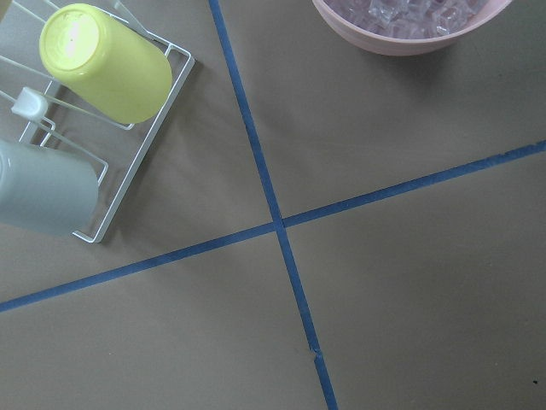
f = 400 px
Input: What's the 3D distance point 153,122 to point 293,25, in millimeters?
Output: 180 mm
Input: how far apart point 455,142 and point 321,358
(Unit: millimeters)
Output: 254 mm
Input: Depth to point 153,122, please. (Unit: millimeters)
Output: 422 mm
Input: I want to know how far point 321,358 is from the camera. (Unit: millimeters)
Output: 397 mm
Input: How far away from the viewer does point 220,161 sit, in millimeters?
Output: 418 mm
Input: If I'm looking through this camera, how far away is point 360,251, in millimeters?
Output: 399 mm
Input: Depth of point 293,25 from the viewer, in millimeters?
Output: 418 mm
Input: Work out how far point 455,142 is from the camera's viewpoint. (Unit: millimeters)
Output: 396 mm
